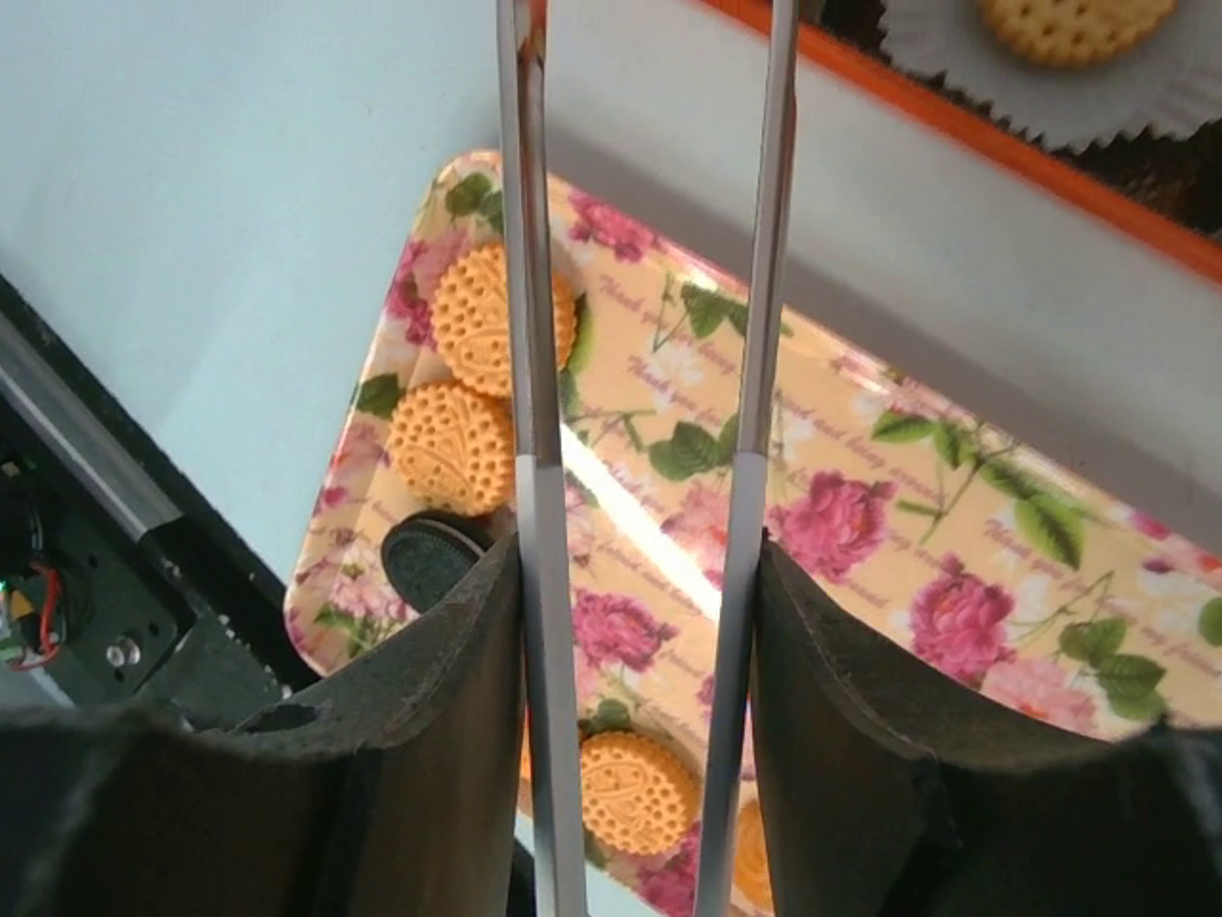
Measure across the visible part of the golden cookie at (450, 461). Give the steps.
Physical size ≈ 4.4 cm
Edge pixels: (450, 381), (450, 509)
Size in pixels = 509 - 381 = 128 px
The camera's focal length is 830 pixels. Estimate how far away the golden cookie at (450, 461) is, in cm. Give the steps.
Distance from the camera = focal length · physical size / size in pixels = 830 · 4.4 / 128 = 28.5 cm
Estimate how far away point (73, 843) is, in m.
0.031
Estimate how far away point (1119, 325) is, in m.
0.216
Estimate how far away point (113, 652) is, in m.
0.369
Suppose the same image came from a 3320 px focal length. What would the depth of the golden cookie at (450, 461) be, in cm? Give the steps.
Distance from the camera = focal length · physical size / size in pixels = 3320 · 4.4 / 128 = 114.1 cm
